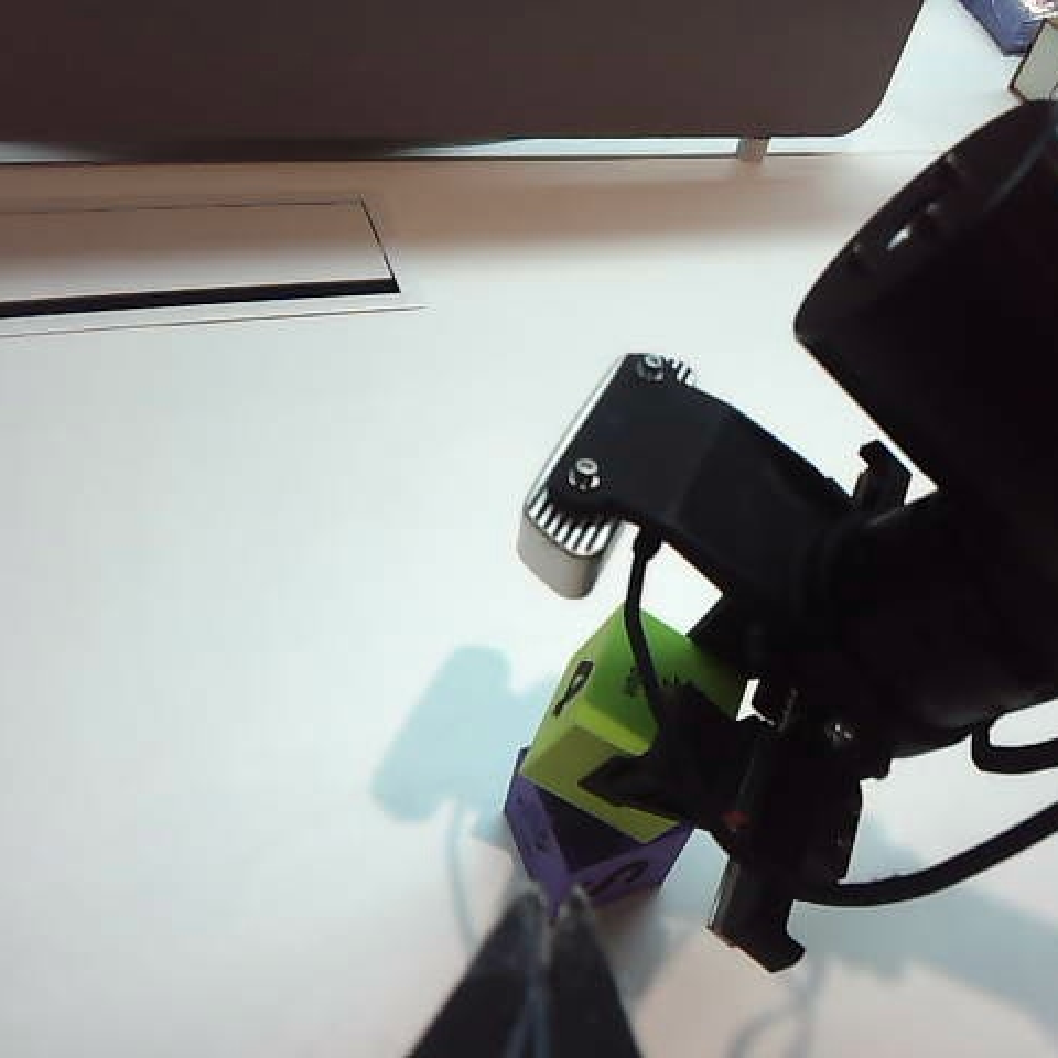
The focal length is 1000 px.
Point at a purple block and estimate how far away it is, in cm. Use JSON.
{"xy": [569, 849], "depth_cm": 35.1}
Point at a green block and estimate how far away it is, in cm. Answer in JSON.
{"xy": [598, 717], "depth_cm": 31.1}
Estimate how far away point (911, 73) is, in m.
1.001
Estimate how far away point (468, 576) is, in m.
0.481
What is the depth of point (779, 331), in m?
0.667
